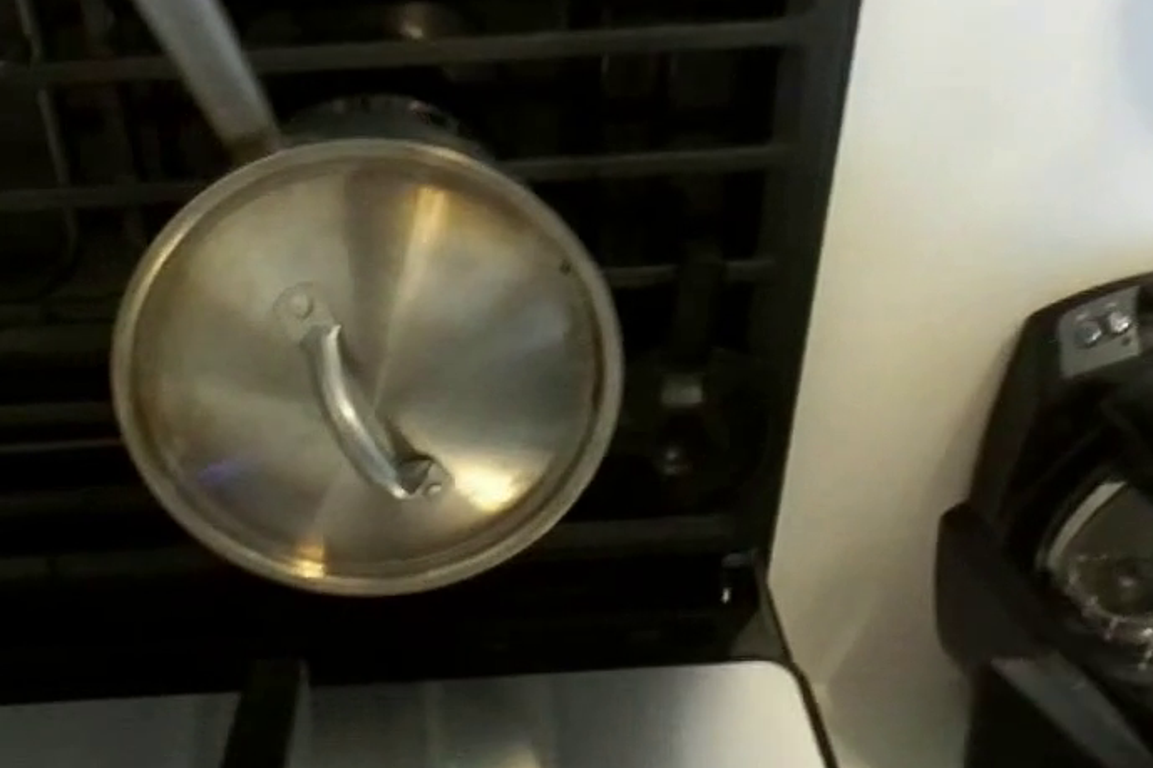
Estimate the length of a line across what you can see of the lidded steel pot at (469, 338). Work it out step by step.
True size ≈ 16.7 cm
Opposite edges: (134, 274), (599, 274)
Size in pixels = 599 - 134 = 465 px
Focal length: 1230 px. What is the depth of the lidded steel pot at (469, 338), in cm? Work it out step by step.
Distance from the camera = focal length × true size / size in pixels = 1230 × 16.7 / 465 = 44.2 cm
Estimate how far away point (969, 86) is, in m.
0.524
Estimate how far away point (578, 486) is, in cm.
49.4
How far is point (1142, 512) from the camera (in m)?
0.563
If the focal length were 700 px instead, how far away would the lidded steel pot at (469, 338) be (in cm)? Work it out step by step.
Distance from the camera = focal length × true size / size in pixels = 700 × 16.7 / 465 = 25.1 cm
